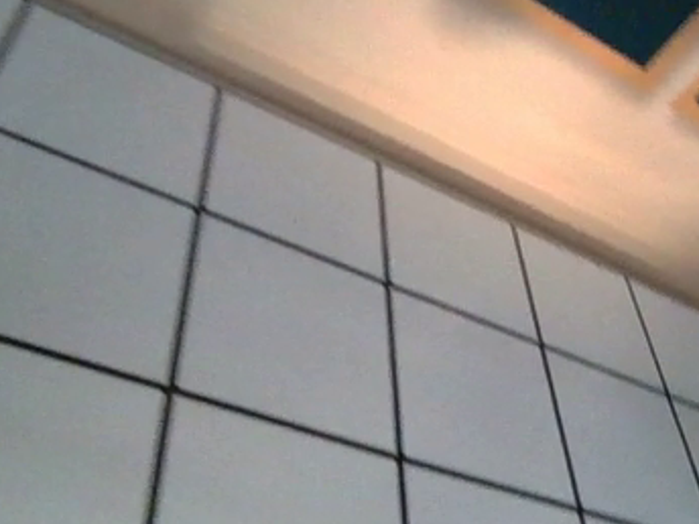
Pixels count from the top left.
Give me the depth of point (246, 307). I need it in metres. 0.342 m
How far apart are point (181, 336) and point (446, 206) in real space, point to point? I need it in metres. 0.215 m
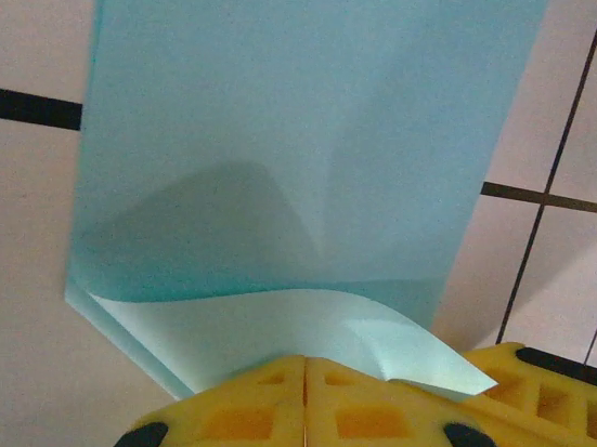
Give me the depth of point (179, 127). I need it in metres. 0.072 m
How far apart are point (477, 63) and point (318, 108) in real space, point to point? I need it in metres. 0.051 m
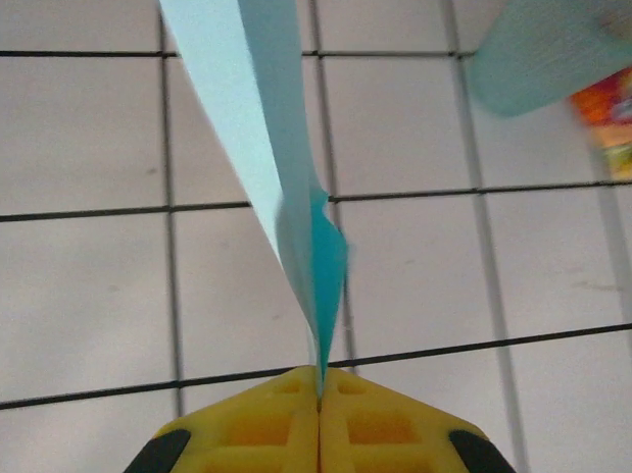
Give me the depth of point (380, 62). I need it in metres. 0.276 m
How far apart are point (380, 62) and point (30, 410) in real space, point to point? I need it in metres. 0.294 m
